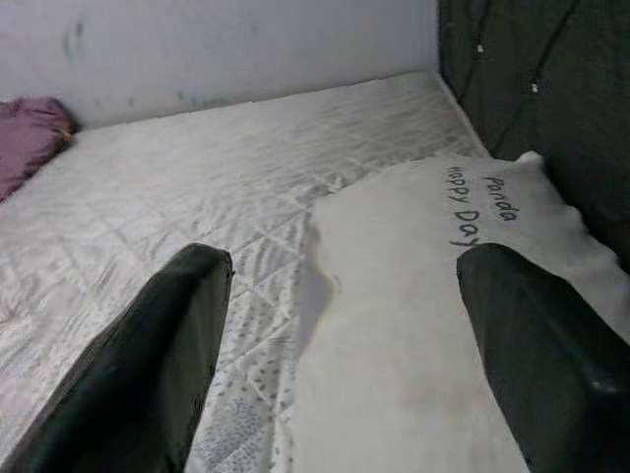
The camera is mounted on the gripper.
Comparing pixel 350,287 with pixel 439,320, the nearer to the camera is pixel 439,320.
From the look of it, pixel 355,444 is 27.7cm from the camera.
The nearer to the camera, of pixel 574,333 and pixel 289,219, is pixel 574,333.
Of pixel 413,104 and pixel 383,424, the camera is closer to pixel 383,424.
The direct distance between pixel 574,333 and pixel 413,104 works out to 104.8cm.
The Euclidean distance from pixel 289,219 to pixel 355,444 measures 50.8cm.
